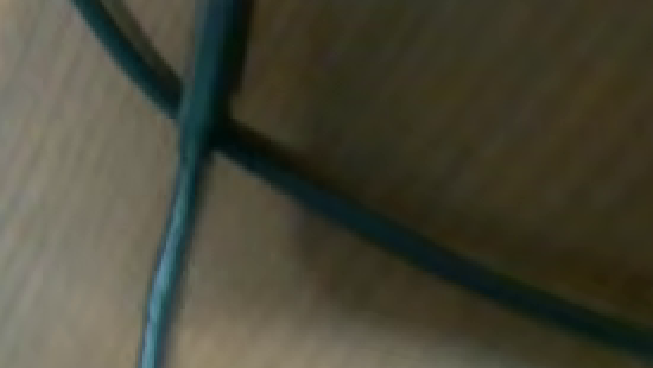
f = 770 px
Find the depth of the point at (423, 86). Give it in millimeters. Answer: Estimated at 123 mm.
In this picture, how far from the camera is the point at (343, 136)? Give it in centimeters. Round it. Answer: Depth: 13 cm.
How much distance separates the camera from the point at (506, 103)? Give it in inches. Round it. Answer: It's roughly 5 in from the lens.
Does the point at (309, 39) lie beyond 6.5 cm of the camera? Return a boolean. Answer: True
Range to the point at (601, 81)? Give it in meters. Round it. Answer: That's 0.11 m.
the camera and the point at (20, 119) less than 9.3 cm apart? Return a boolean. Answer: False
